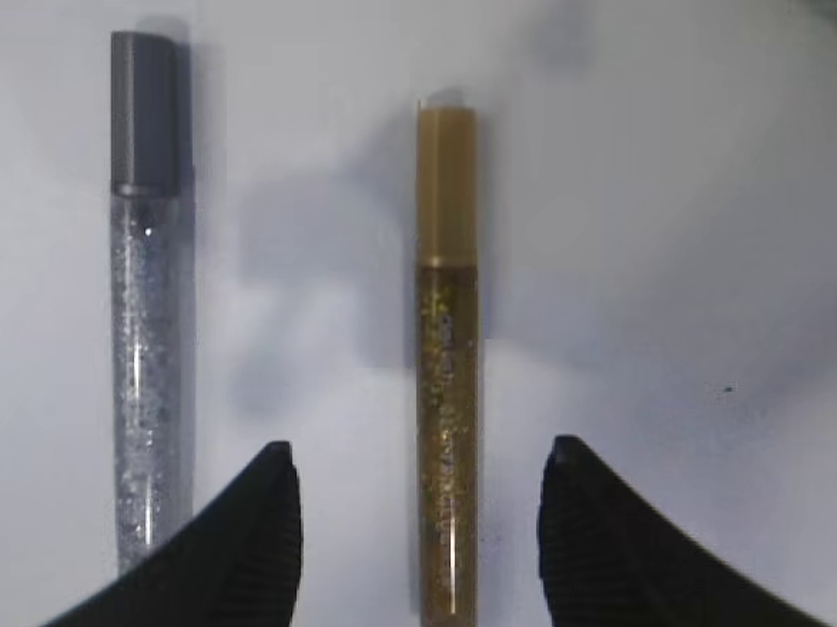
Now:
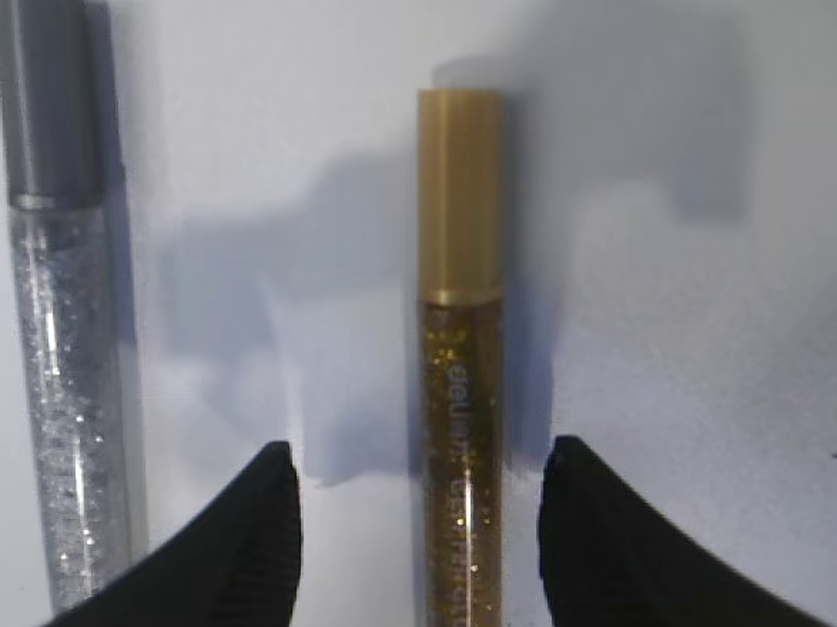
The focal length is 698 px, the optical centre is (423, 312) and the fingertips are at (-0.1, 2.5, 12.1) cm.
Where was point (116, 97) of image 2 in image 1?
[191, 115]
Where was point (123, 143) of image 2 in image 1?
[194, 150]
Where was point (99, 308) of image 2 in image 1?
[173, 277]
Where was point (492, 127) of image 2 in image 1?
[471, 137]
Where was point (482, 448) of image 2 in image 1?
[463, 380]
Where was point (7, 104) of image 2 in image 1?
[116, 113]
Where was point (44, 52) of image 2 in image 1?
[147, 75]
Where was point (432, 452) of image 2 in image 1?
[425, 384]
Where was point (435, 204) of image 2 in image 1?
[429, 192]
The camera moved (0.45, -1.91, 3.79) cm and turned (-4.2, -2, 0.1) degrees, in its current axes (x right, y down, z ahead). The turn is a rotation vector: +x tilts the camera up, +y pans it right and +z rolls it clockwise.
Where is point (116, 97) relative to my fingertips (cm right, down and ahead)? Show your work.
In image 1: (191, 115)
Lens distortion: small
Without the rotation = (191, 115) rotated by (4.2, 2, -0.1) degrees = (212, 61)
Parallax in x = 212 - 116 = 96 px
Pixels from centre = 212 - 423 = -211 px
Depth = (focal length × move right - pixels from centre × move ahead) / parallax = (698 × 0.45 - (-211) × 3.79) / 96 = (314.1 - (-799.69)) / 96 = 1113.79 / 96 = 11.6 cm
Right of the camera = (x - centre x) × depth / focal length = (116 - 423) × 11.6 / 698 = -5.1 cm
Down from the camera = (y - centre y) × depth / focal length = (97 - 312) × 11.6 / 698 = -3.6 cm
Offset = (right, down, depth) - fingertips = (-5.1, -3.6, 11.6) - (-0.1, 2.5, 12.1) = (-5.0, -6.1, -0.5) cm
Between the fingers? no
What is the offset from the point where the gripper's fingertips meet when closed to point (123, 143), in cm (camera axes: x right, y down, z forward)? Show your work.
In image 1: (194, 150)
Lens distortion: small
Without the rotation = (194, 150) rotated by (4.2, 2, -0.1) degrees = (216, 98)
Parallax in x = 216 - 123 = 93 px
Pixels from centre = 216 - 423 = -207 px
Depth = (focal length × move right - pixels from centre × move ahead) / parallax = (698 × 0.45 - (-207) × 3.79) / 93 = (314.1 - (-784.53)) / 93 = 1098.63 / 93 = 11.8 cm
Right of the camera = (x - centre x) × depth / focal length = (123 - 423) × 11.8 / 698 = -5.1 cm
Down from the camera = (y - centre y) × depth / focal length = (143 - 312) × 11.8 / 698 = -2.9 cm
Offset = (right, down, depth) - fingertips = (-5.1, -2.9, 11.8) - (-0.1, 2.5, 12.1) = (-5.0, -5.4, -0.3) cm
Between the fingers? no
